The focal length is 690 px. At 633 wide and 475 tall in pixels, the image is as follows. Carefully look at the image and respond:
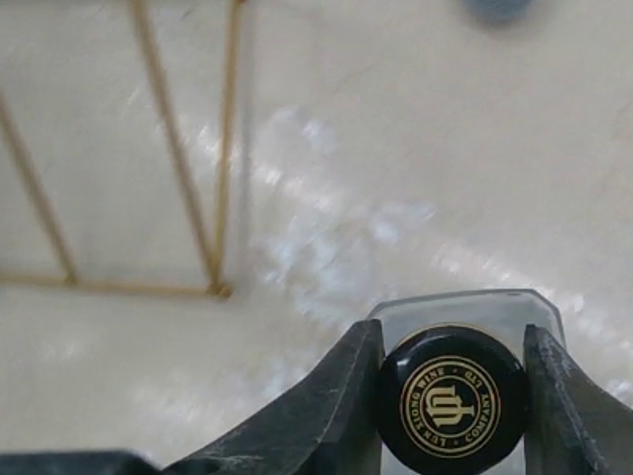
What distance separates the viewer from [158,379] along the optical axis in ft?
1.466

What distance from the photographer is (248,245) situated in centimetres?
44.3

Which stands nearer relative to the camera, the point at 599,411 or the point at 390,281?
the point at 599,411

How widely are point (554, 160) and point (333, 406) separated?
1.143 ft

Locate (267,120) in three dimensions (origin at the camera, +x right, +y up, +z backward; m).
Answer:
(-0.028, 0.073, -0.449)

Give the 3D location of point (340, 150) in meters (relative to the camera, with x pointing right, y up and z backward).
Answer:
(0.016, 0.054, -0.437)

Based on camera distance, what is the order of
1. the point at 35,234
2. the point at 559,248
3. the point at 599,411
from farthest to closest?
the point at 35,234
the point at 559,248
the point at 599,411

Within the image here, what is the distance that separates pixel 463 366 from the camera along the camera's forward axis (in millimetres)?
115

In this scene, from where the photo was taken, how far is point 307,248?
0.435 meters

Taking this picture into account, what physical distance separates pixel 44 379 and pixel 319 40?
0.271 m

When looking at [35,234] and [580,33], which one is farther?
[35,234]

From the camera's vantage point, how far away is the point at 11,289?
47.3cm

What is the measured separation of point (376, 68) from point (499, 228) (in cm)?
12.7

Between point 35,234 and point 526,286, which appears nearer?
point 526,286

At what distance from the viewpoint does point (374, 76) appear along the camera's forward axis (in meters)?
0.437

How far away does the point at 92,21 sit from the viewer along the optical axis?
0.480m

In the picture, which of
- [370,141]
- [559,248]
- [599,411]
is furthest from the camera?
[370,141]

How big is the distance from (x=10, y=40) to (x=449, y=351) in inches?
17.67

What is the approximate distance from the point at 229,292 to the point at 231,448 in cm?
35.9

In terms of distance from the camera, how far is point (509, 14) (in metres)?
0.401

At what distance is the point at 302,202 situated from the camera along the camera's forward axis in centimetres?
43.9

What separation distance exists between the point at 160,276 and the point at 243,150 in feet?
0.308

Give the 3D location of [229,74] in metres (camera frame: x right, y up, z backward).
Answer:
(-0.052, 0.102, -0.455)
